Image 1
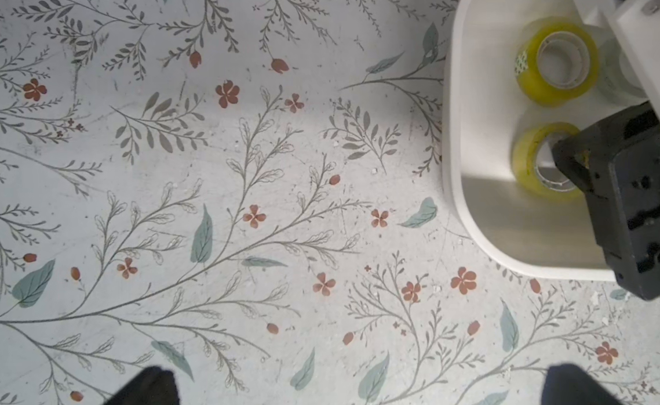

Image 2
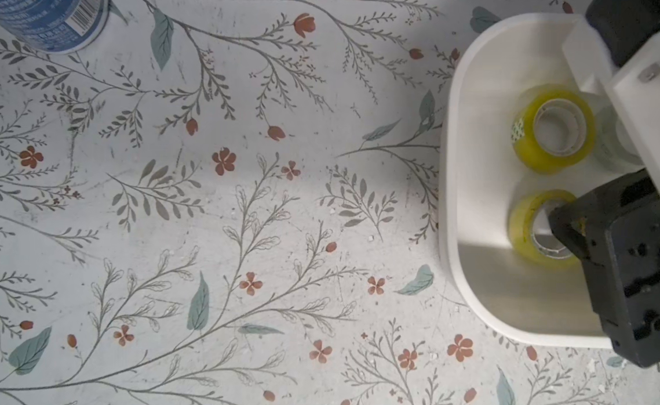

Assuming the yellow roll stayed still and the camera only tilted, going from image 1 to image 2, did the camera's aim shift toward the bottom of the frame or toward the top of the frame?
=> toward the top of the frame
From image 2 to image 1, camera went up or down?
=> down
